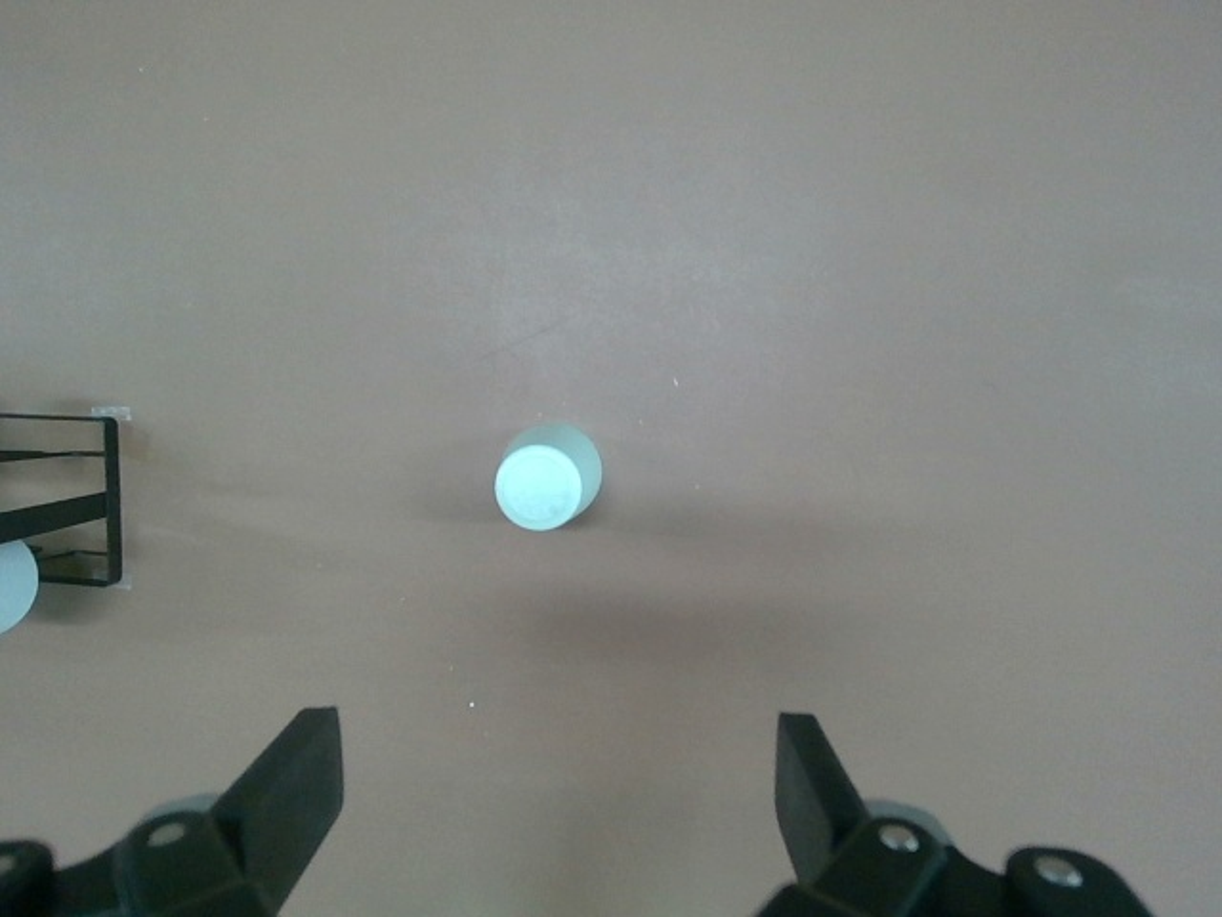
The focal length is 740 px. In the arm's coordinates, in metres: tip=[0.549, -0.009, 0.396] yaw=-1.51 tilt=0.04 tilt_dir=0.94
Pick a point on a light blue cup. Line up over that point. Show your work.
Light blue cup: pixel (548, 476)
Going straight down, the gripper lands at: (614, 493)
Gap right in the image ≈ -0.040 m
Gap up in the image ≈ 0.022 m
Image right, in the arm's axes = (cos(yaw), sin(yaw)) = (cos(-1.51), sin(-1.51)) = (0.061, -0.998)
Image up, in the arm's axes = (-sin(yaw), cos(yaw)) = (0.998, 0.061)
Move = gap right · image right + gap up · image up = -0.040 · (0.061, -0.998) + 0.022 · (0.998, 0.061) = (0.020, 0.041) m
Goal = tip + move = (0.549, -0.009) + (0.020, 0.041) = (0.569, 0.032) m
Distance to move = √(0.020² + 0.041²) = 0.046 m
Already lined up (within 0.02 m)? 0.046 ≥ 0.02, so no
